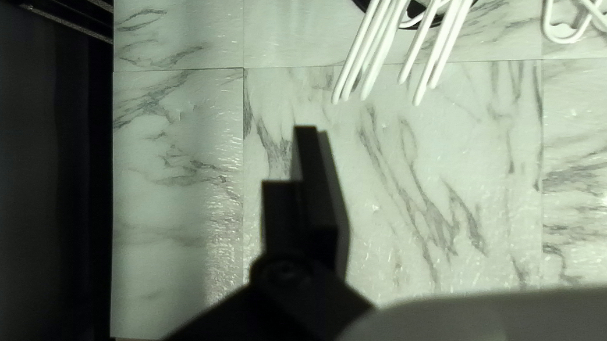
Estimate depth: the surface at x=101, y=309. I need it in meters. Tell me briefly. Roughly 0.800 meters from the viewpoint.
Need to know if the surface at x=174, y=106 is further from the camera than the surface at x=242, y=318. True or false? true
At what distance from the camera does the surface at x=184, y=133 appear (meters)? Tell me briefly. Somewhere near 0.717 meters.
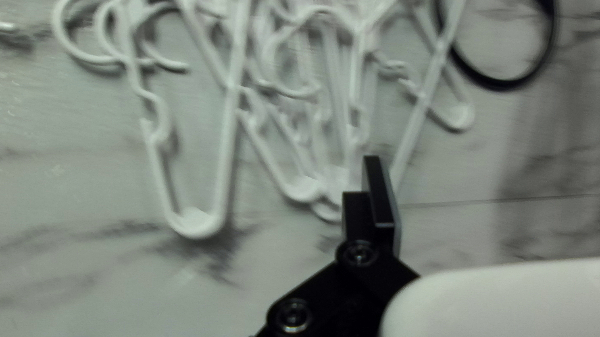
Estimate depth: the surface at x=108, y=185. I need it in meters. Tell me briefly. Roughly 0.226 meters from the viewpoint.
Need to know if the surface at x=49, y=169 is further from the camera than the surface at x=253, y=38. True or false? false
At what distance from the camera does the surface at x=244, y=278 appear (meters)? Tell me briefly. Somewhere near 0.253 meters.
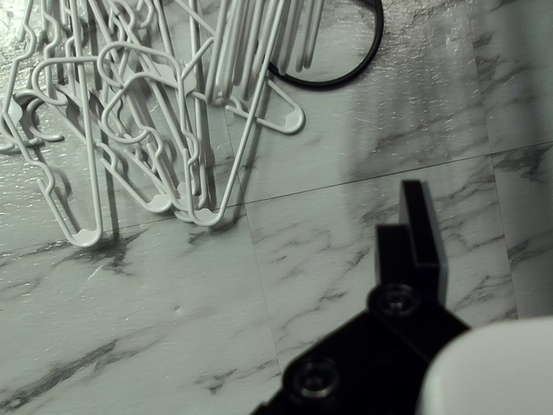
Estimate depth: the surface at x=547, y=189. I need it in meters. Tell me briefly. Roughly 0.631 meters from the viewpoint.
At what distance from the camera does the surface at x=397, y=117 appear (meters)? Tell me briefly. Somewhere near 0.618 meters.
